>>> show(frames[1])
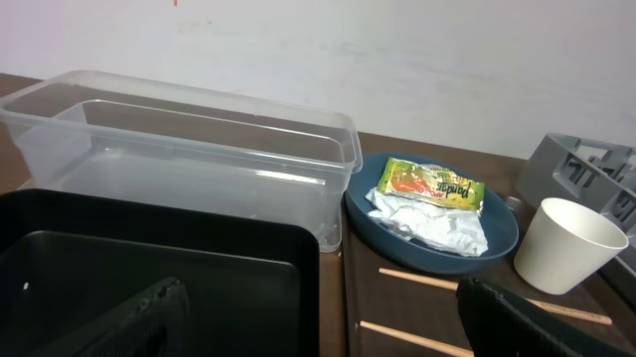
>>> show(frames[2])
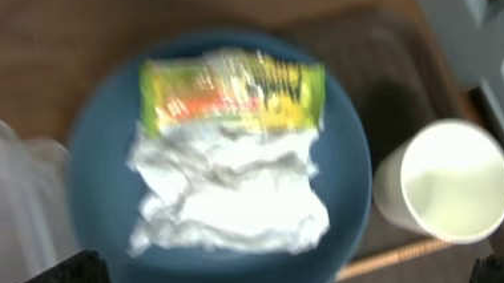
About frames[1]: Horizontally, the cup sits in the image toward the right.
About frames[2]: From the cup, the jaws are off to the left as seen in the photo.
